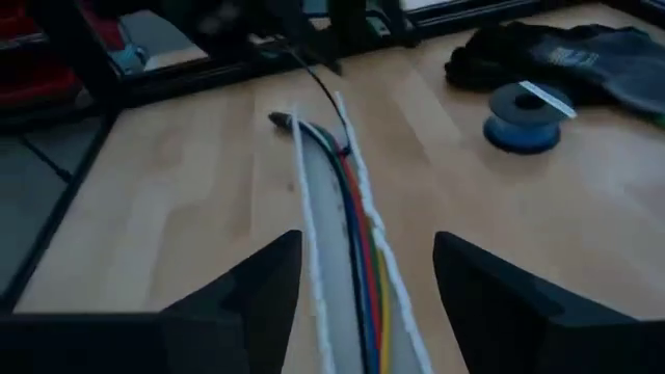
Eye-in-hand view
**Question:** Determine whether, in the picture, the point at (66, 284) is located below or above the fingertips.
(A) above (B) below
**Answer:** (B)

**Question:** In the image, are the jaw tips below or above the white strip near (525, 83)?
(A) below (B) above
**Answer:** (A)

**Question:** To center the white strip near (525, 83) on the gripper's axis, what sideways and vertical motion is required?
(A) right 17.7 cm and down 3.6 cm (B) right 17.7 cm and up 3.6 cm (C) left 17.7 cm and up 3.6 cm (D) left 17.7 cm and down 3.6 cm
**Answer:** (B)

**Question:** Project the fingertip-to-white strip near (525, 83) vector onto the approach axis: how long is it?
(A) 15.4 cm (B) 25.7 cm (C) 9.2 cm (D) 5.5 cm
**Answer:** (B)

